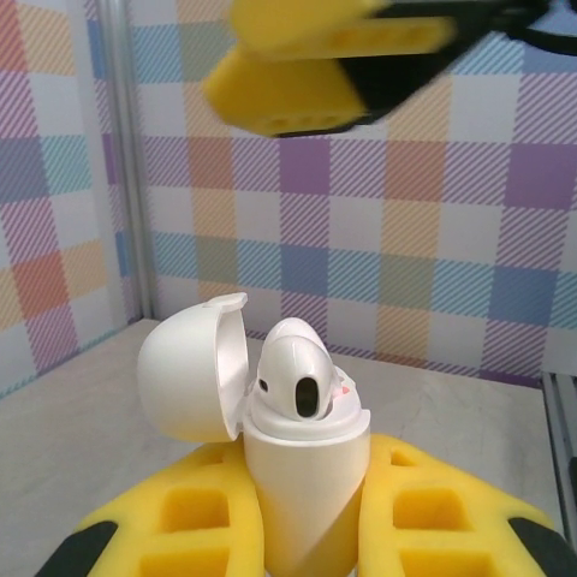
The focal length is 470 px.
Query: If a card slides sideways across the lens and the lid at (191, 361) is still visible after the white earbud at (296, 369) is hidden, which side did the card come from, right or left? Return JSON.
Result: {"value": "right"}
Query: If the image were flipped so that left becomes right, which side of the white earbud at (296, 369) would the lid at (191, 361) be on, left or right? Return JSON.
Result: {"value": "right"}
